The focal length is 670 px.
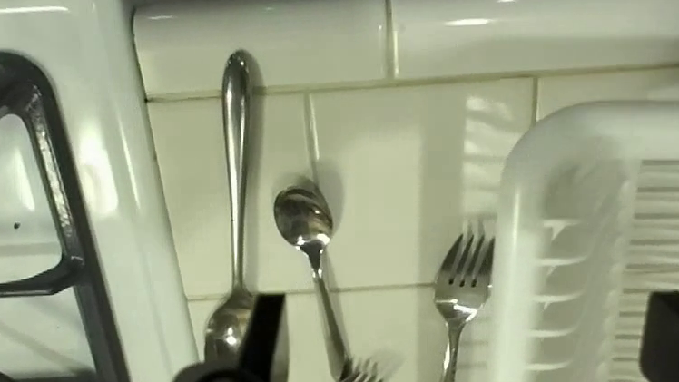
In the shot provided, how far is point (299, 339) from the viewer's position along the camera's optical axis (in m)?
0.384

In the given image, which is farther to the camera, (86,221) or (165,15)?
(86,221)

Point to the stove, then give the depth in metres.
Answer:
(123, 203), 0.358 metres

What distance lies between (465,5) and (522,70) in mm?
41

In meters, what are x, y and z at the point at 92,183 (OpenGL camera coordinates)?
(-0.131, 0.004, -0.355)

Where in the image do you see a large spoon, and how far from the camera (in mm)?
[237, 239], 356 mm

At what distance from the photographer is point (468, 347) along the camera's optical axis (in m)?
0.381

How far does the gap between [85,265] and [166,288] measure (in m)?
0.045

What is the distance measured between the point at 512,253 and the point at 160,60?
0.633 ft

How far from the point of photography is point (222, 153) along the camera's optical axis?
1.128 feet

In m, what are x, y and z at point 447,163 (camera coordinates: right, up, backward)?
(0.055, 0.014, -0.340)

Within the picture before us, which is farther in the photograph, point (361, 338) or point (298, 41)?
point (361, 338)

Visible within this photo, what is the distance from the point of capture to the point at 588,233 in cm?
26.3

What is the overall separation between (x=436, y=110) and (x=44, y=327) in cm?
28.6

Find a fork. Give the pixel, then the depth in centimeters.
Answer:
[457,294], 36.5 centimeters

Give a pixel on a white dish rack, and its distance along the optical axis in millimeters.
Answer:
(508, 313), 249 millimeters

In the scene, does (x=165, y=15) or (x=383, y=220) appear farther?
(x=383, y=220)

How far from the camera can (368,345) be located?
38.3 cm

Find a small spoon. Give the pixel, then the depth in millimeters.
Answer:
(316, 252), 357 millimeters

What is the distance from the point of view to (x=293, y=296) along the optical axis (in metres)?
0.373

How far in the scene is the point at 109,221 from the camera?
363mm

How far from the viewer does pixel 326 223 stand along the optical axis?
1.130ft
